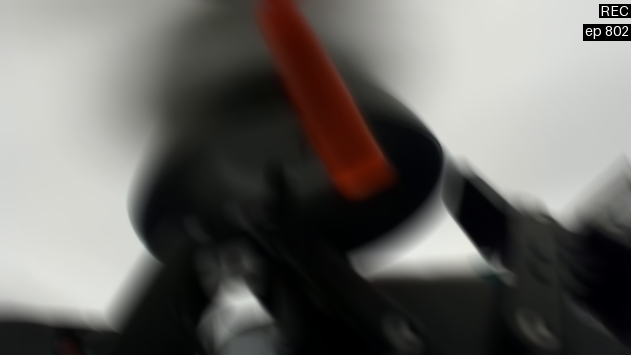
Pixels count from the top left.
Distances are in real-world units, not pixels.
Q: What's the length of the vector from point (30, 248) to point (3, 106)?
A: It's about 15.2 cm.
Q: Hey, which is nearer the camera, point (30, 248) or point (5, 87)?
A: Point (5, 87).
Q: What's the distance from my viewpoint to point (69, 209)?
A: It's 26.0 cm away.
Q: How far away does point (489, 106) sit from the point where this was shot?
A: It's roughly 25.5 cm from the lens.
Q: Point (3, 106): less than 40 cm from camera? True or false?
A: true
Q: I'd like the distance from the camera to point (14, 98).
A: Depth: 18.7 cm.
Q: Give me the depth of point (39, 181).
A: 23.3 cm.
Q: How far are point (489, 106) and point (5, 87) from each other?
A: Estimated: 28.7 cm.
